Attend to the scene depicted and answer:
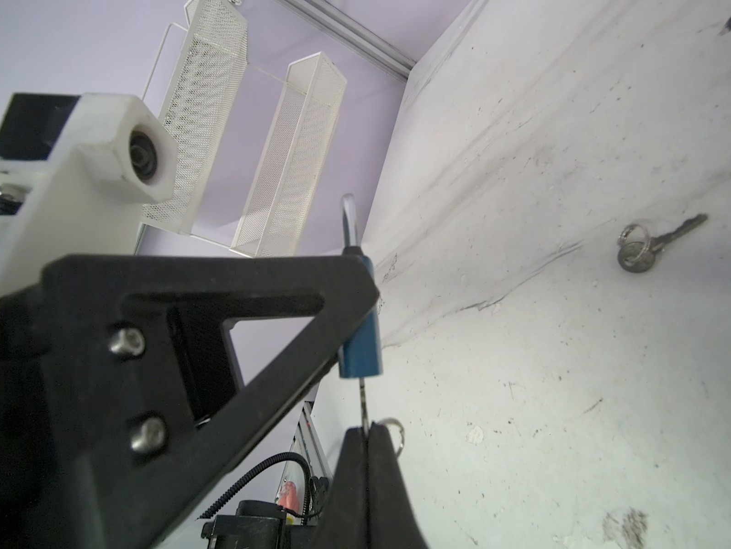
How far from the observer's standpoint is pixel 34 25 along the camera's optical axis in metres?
0.472

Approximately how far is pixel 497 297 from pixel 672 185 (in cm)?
12.5

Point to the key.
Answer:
(361, 399)

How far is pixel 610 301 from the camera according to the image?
0.180 metres

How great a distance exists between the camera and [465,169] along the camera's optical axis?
355 mm

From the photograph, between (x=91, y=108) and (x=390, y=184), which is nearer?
(x=91, y=108)

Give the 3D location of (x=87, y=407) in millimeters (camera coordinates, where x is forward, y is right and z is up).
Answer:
(65, -59, -26)

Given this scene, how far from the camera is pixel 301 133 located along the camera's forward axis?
1.535 ft

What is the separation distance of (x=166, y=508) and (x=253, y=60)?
70.3cm

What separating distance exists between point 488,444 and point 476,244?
162mm

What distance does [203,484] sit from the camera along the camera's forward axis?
0.222 ft

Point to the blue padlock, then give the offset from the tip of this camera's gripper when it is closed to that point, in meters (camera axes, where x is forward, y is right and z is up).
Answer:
[361, 332], offset (-0.003, 0.000, 0.032)

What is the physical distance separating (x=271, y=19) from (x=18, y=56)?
1.334 feet

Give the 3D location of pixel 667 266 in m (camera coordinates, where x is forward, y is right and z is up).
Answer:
(0.160, 0.157, 0.004)

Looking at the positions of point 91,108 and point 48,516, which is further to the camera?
point 91,108

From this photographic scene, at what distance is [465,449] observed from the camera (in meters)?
0.245

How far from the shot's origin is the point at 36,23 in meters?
0.472

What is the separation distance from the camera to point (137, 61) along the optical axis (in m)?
0.516

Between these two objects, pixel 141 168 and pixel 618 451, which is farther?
pixel 618 451
